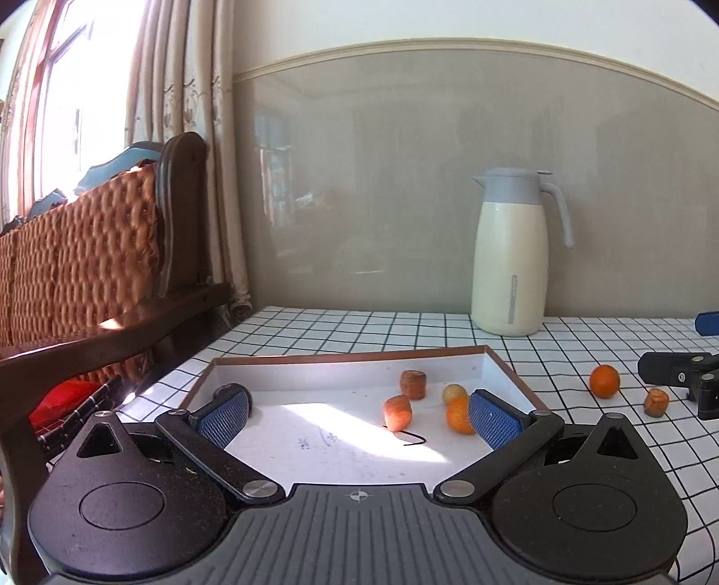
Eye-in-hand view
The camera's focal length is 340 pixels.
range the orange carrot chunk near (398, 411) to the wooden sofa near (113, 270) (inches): 25.1
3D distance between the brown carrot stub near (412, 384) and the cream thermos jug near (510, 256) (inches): 10.4
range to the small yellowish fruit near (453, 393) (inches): 12.9
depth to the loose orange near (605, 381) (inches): 12.1
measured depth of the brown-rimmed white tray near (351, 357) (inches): 14.8
